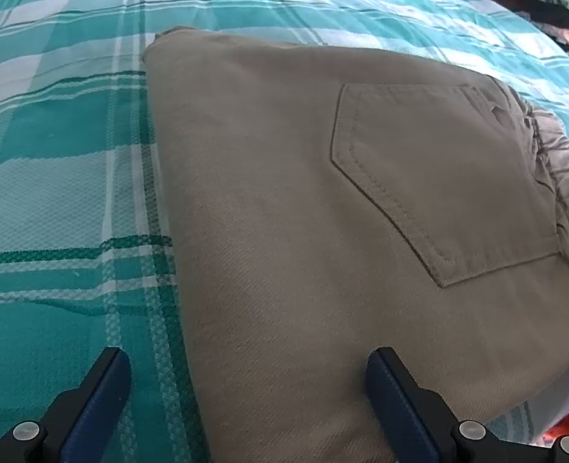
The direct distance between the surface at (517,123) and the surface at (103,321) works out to 26.1 cm.
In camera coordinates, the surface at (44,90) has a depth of 23.0 cm.
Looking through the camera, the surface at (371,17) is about 42.7 cm away.
